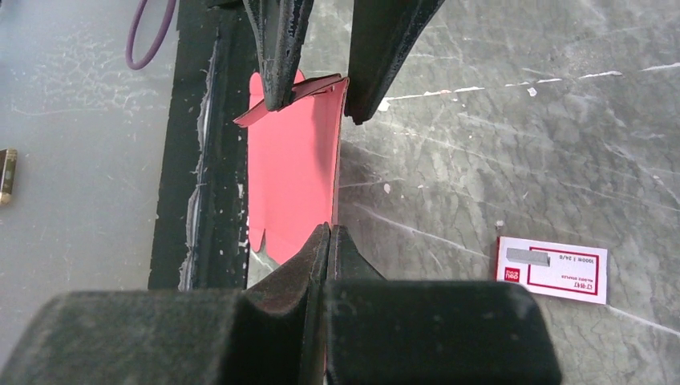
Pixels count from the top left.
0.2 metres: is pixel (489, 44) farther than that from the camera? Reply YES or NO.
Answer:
YES
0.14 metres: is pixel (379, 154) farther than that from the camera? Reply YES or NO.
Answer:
YES
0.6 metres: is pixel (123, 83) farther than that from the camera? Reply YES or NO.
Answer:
NO
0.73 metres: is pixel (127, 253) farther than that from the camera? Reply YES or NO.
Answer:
NO
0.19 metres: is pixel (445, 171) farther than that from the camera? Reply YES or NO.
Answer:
YES
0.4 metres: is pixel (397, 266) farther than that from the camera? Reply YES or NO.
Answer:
NO
